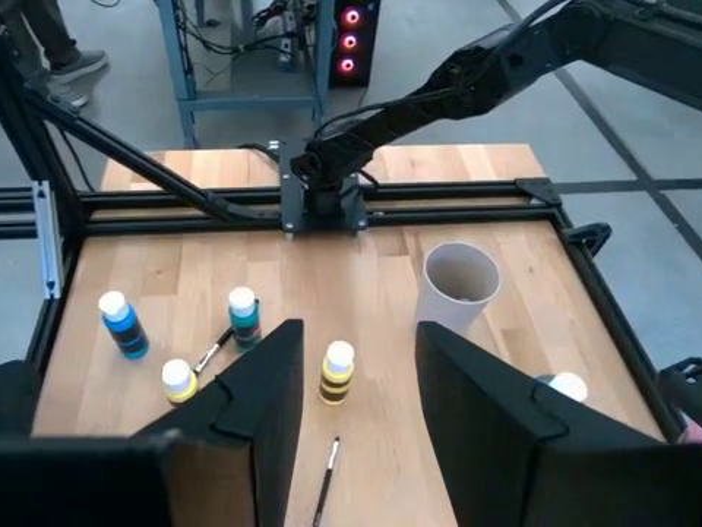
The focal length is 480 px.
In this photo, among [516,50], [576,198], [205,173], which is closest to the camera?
[516,50]

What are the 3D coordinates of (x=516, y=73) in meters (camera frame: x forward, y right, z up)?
(0.370, 0.126, 0.145)

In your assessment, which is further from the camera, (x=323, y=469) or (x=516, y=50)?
(x=323, y=469)

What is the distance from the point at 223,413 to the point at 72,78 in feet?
8.945

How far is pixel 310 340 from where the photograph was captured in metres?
0.602

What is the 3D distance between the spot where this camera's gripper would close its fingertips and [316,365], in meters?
0.485

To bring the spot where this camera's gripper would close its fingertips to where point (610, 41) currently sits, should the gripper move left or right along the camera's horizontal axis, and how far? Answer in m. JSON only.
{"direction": "right", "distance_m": 0.171}

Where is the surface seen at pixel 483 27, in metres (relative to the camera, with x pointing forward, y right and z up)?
(3.007, 0.823, 1.480)

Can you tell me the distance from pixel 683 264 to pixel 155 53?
2666 mm

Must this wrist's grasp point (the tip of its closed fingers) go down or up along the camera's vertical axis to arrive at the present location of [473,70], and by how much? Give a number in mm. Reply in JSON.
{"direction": "up", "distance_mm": 173}

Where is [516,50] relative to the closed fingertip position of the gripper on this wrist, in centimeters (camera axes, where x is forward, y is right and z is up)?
(25.1, 12.0, 17.7)

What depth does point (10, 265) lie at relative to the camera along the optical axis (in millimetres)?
1605

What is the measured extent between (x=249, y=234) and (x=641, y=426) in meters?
0.557

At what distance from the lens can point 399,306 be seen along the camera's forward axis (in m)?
0.647

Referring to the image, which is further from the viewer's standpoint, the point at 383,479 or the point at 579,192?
the point at 579,192

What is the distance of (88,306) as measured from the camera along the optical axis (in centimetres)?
59.8

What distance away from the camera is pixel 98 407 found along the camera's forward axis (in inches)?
20.48

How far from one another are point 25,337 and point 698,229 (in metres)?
2.577

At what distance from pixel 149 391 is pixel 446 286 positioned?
37.7 cm

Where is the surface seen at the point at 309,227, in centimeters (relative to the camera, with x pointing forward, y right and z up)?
(69.2, -6.2, 5.2)

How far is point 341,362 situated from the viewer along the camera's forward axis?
1.597ft

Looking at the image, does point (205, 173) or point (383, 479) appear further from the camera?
point (205, 173)

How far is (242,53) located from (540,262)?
1891mm

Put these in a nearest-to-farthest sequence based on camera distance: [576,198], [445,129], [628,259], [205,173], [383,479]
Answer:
[383,479]
[205,173]
[628,259]
[576,198]
[445,129]

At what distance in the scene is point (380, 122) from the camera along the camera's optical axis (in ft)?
1.755

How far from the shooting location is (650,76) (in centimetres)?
32.4

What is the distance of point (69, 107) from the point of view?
525 millimetres
